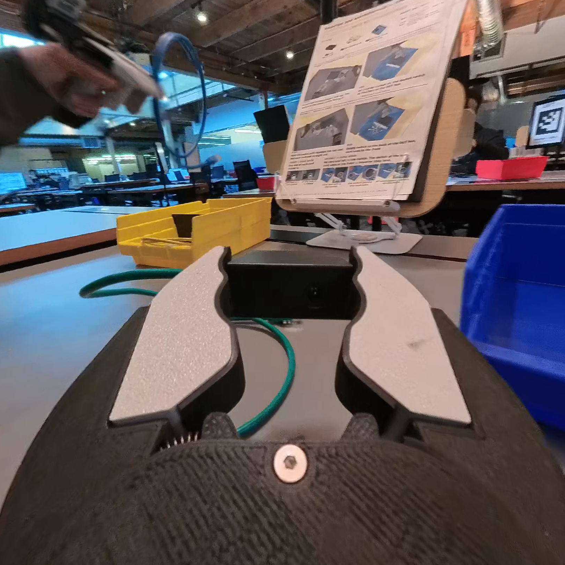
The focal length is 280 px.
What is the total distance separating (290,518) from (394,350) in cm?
4.6

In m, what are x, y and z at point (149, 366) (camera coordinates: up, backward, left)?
(-0.021, -0.074, 0.034)

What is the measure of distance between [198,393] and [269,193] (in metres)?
2.26

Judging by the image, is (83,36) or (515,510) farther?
(83,36)

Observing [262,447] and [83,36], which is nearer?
[262,447]

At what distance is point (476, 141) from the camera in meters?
1.87

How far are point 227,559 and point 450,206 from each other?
74.16 inches

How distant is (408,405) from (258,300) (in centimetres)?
7.3

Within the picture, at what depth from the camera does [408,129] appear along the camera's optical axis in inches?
18.16

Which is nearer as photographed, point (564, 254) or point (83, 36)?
point (83, 36)

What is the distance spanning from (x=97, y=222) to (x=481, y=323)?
107.7 centimetres

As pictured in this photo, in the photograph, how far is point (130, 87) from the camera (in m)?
0.34

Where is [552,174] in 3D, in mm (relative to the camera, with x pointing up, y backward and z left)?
(618, -1525, -1535)

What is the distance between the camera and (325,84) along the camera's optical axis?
580 mm

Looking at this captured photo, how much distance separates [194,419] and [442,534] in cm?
5.1

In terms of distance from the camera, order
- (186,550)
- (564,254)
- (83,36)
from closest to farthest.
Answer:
(186,550), (83,36), (564,254)

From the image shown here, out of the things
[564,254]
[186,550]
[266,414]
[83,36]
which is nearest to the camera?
[186,550]

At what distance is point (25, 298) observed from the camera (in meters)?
0.48

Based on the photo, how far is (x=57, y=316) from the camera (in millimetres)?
408

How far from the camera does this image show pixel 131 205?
4.19 meters

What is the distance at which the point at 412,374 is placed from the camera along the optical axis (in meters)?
0.07

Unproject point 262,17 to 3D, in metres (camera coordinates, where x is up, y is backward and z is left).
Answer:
(4.329, -4.369, 0.317)

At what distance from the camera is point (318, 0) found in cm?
372.5
